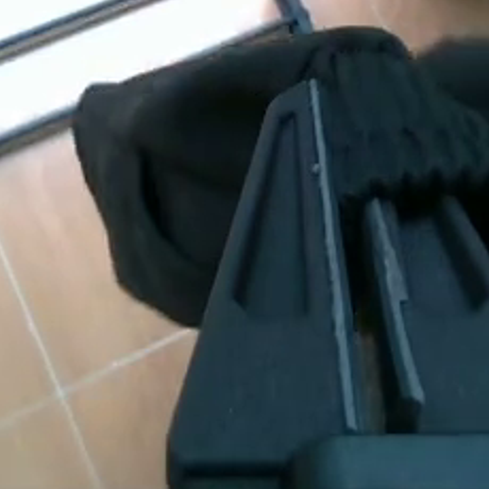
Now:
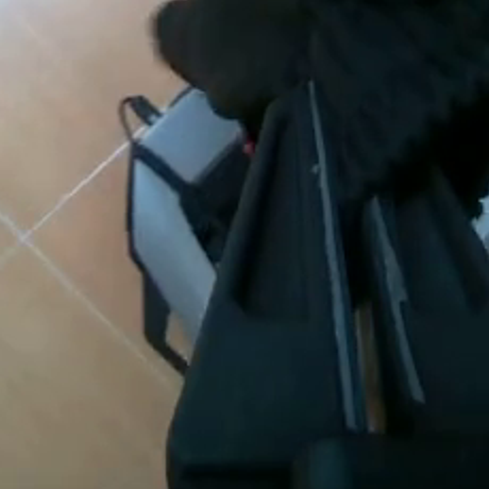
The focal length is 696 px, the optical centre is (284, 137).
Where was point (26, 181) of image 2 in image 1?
[83, 336]
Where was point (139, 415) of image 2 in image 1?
out of view
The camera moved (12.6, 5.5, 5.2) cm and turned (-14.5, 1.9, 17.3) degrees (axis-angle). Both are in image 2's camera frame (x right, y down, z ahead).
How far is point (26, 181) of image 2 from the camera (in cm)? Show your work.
Same point in image 1: (83, 336)
Lens distortion: small
Without the rotation = (83, 336) rotated by (14.5, -1.9, -17.3) degrees = (108, 210)
Parallax in x = 108 − 26 = 82 px
Pixels from centre = 108 − 284 = -176 px
Depth = (focal length × move right − pixels from centre × move ahead) ÷ parallax = (696 × 12.6 − (-176) × 5.2) ÷ 82 = (8769.6 − (-915.2)) ÷ 82 = 9684.8 ÷ 82 = 118.1 cm
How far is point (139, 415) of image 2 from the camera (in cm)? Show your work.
Same point in image 1: out of view, so can't triangulate
Depth ≈ 119.7 cm
